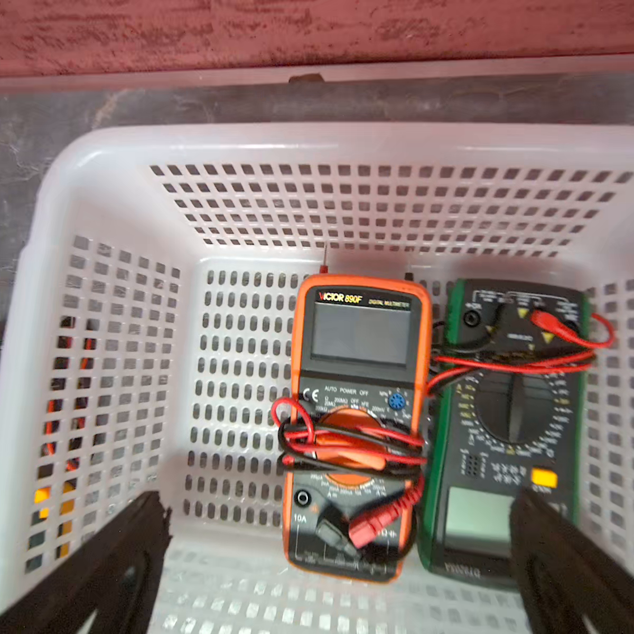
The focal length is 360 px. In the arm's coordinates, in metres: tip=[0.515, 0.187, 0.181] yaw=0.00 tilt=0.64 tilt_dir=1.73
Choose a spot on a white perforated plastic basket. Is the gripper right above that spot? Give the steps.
White perforated plastic basket: pixel (185, 225)
Going straight down, the gripper lands at: (355, 442)
Offset right in the picture ≈ -0.114 m
Offset up in the picture ≈ 0.126 m
Picture right, in the arm's axes = (cos(yaw), sin(yaw)) = (cos(0.00), sin(0.00)) = (1.000, 0.000)
Picture up, in the arm's axes = (-sin(yaw), cos(yaw)) = (0.000, 1.000)
Move = offset right × picture right + offset up × picture up = -0.114 × (1.000, 0.000) + 0.126 × (0.000, 1.000) = (-0.114, 0.126) m
New position = tip + move = (0.515, 0.187) + (-0.114, 0.126) = (0.401, 0.313) m
Length of the move = √((-0.114)² + 0.126²) = 0.170 m
Lined up (within 0.02 m)? 0.170 ≥ 0.02, so no
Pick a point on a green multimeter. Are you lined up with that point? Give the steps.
Green multimeter: pixel (509, 419)
Going straight down, the gripper lands at: (355, 442)
Offset right in the picture ≈ 0.088 m
Offset up in the picture ≈ 0.012 m
Picture right, in the arm's axes = (cos(yaw), sin(yaw)) = (cos(0.00), sin(0.00)) = (1.000, 0.000)
Picture up, in the arm's axes = (-sin(yaw), cos(yaw)) = (0.000, 1.000)
Move = offset right × picture right + offset up × picture up = 0.088 × (1.000, 0.000) + 0.012 × (0.000, 1.000) = (0.088, 0.012) m
New position = tip + move = (0.515, 0.187) + (0.088, 0.012) = (0.603, 0.199) m
Length of the move = √(0.088² + 0.012²) = 0.089 m
Lined up (within 0.02 m)? 0.089 ≥ 0.02, so no
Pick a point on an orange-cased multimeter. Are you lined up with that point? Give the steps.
Orange-cased multimeter: pixel (364, 320)
Going straight down, the gripper lands at: (355, 442)
Offset right in the picture ≈ 0.005 m
Offset up in the picture ≈ 0.065 m
Picture right, in the arm's axes = (cos(yaw), sin(yaw)) = (cos(0.00), sin(0.00)) = (1.000, 0.000)
Picture up, in the arm's axes = (-sin(yaw), cos(yaw)) = (0.000, 1.000)
Move = offset right × picture right + offset up × picture up = 0.005 × (1.000, 0.000) + 0.065 × (0.000, 1.000) = (0.005, 0.065) m
New position = tip + move = (0.515, 0.187) + (0.005, 0.065) = (0.520, 0.252) m
Length of the move = √(0.005² + 0.065²) = 0.065 m
Lined up (within 0.02 m)? 0.065 ≥ 0.02, so no
